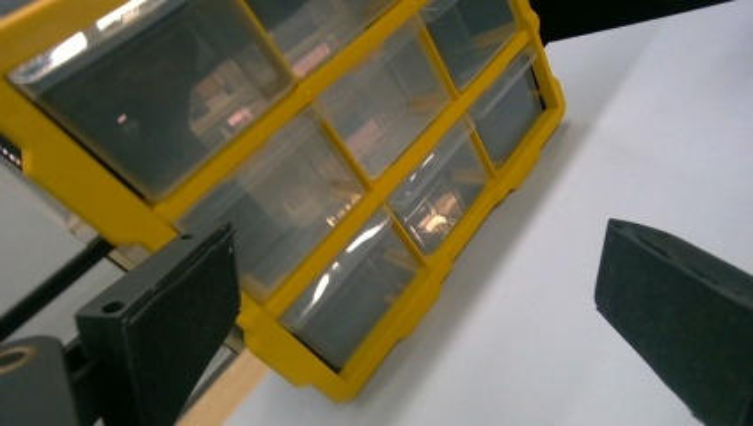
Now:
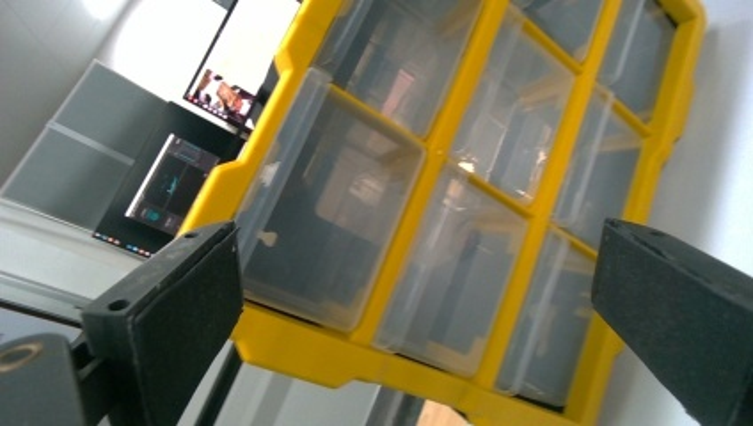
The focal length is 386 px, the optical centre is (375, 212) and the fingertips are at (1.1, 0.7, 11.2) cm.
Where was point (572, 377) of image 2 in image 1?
[356, 349]
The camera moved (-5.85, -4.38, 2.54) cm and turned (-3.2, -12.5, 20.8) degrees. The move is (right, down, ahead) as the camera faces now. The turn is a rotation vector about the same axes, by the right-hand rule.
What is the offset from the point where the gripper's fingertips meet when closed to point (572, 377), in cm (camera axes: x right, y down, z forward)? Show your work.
In image 1: (356, 349)
Lens distortion: small
Without the rotation = (356, 349) rotated by (3.2, 12.5, -20.8) degrees = (486, 311)
Shift in x = 486 - 572 = -86 px
Pixels from centre = 486 - 375 = 111 px
Depth = (focal length × move right - pixels from centre × move ahead) / shift = (386 × (-5.85) - 111 × 2.54) / (-86) = (-2258.1 - 281.94) / (-86) = -2540.04 / (-86) = 29.5 cm
Right of the camera ≈ 15.2 cm
Down from the camera ≈ 12.8 cm
From the fingertips = (right, down, depth) - fingertips = (15.2, 12.8, 29.5) - (1.1, 0.7, 11.2) = (14.1, 12.1, 18.3) cm
Would the fingertips close on that exact spot? no
